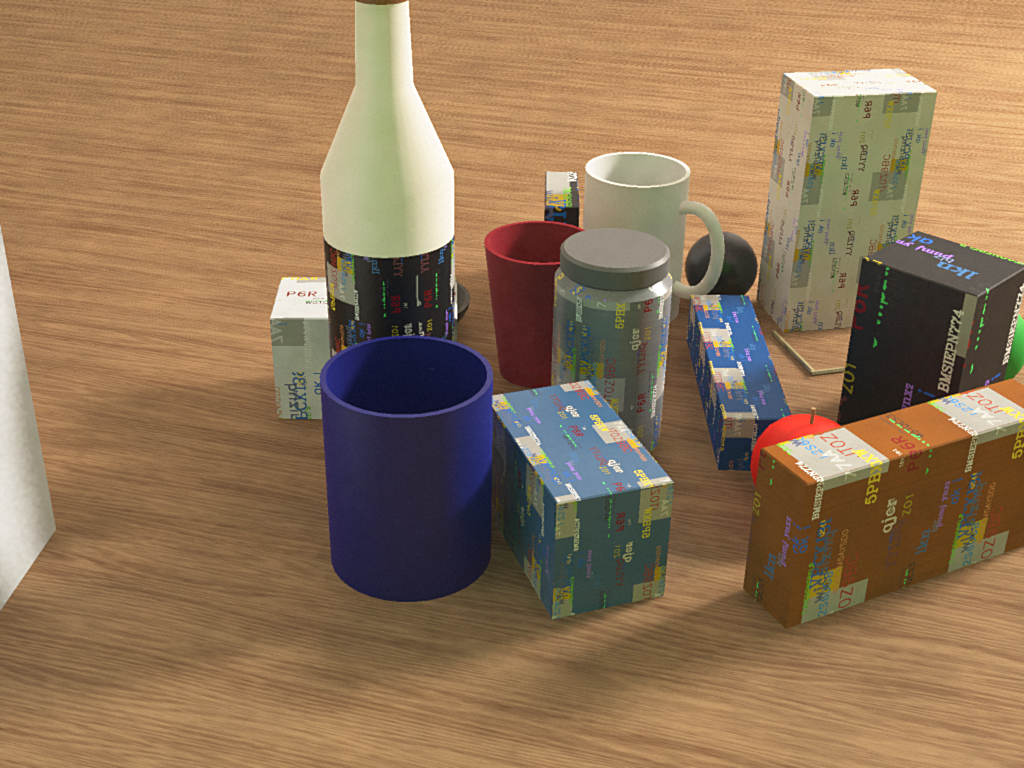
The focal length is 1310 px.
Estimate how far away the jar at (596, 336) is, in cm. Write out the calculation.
Actual size ~ 7.0 cm
Endpoints: (553, 333), (667, 343)
Size in the image = sqrt((667 - 553)**2 + (343 - 333)**2) = 114 px
Depth = focal length * actual size / size in the image = 1310 * 7.0 / 114 = 80.4 cm
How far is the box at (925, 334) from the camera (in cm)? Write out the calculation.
Actual size ~ 10.0 cm
Endpoints: (852, 323), (1010, 348)
Size in the image = sqrt((1010 - 852)**2 + (348 - 323)**2) = 160 px
Depth = focal length * actual size / size in the image = 1310 * 10.0 / 160 = 81.9 cm
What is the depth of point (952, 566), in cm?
73.3
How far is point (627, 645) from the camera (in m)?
0.676
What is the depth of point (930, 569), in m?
0.725
